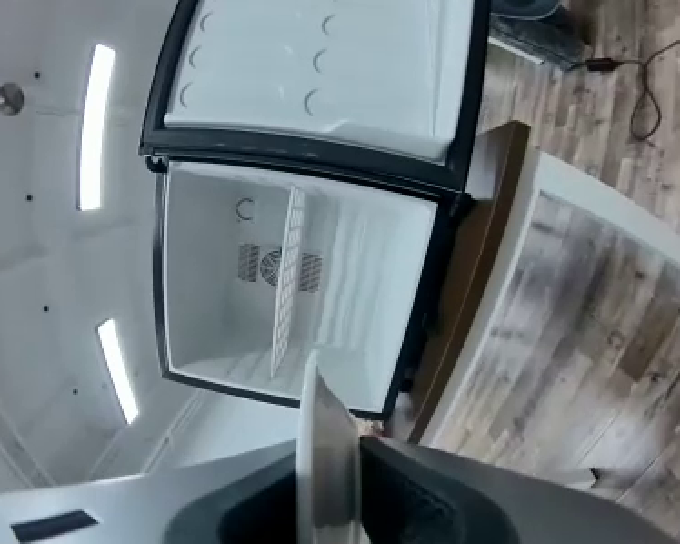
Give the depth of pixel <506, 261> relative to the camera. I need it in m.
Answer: approx. 0.35m
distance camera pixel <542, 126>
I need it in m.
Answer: approx. 1.31m
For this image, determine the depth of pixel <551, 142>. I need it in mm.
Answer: approx. 1221mm
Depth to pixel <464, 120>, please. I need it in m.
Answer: approx. 0.32m
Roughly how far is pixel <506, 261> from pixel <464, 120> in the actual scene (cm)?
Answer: approx. 20cm
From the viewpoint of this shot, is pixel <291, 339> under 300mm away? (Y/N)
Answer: N
